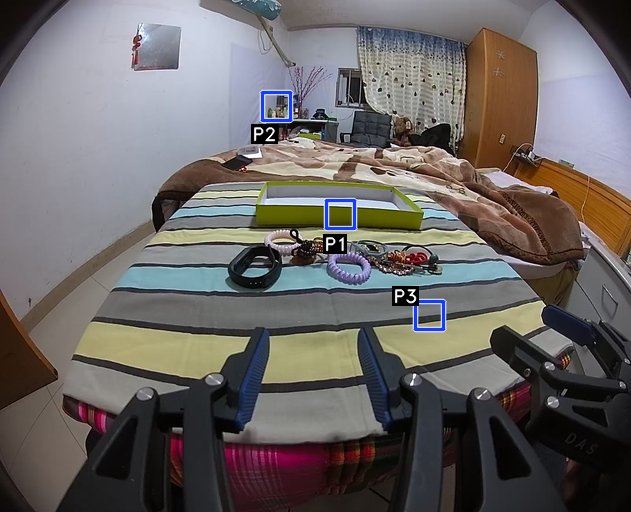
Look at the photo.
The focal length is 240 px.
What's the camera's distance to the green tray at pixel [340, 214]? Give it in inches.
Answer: 14.4 in
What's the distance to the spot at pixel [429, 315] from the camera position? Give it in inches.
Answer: 8.6 in
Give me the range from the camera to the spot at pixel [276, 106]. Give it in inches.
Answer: 95.6 in
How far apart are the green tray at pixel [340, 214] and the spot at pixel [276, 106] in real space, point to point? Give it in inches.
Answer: 111.9 in
